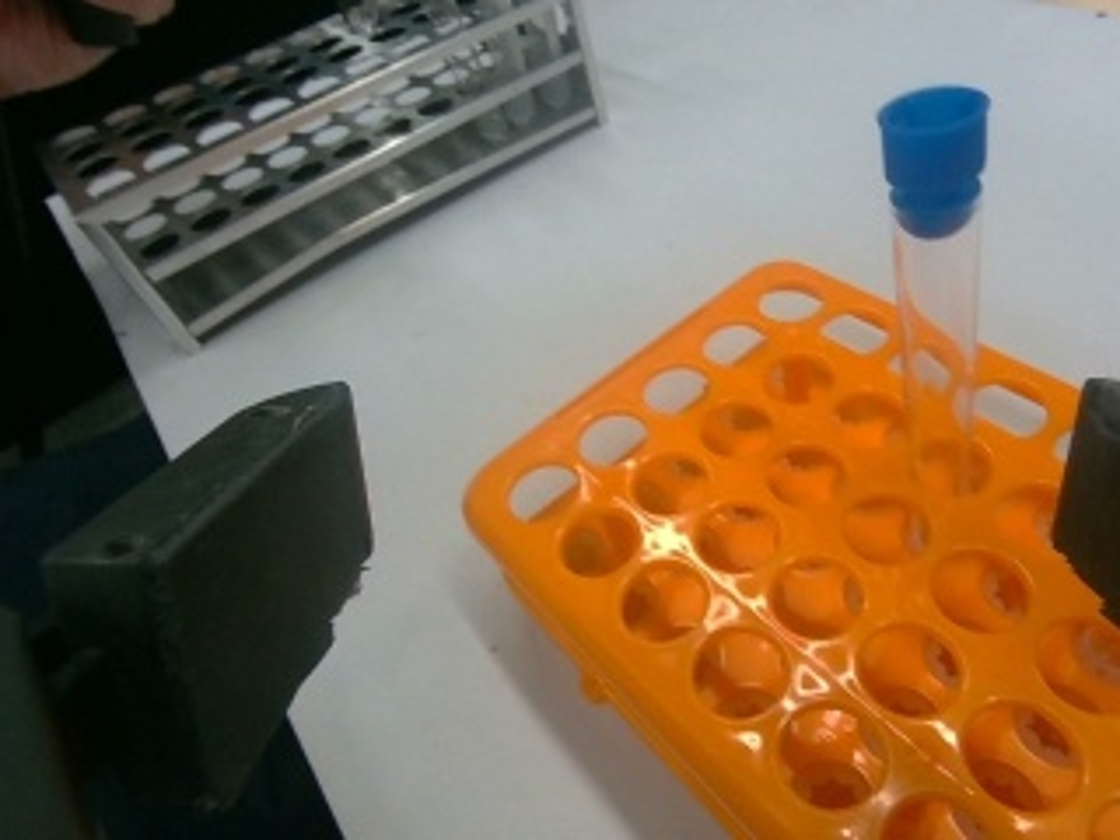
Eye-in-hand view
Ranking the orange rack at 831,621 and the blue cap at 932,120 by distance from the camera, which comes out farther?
orange rack
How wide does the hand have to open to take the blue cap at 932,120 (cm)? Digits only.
1.5
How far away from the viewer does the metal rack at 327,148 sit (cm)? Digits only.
35.8
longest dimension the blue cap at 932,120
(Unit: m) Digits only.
0.023
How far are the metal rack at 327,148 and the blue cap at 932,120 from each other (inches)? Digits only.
12.7
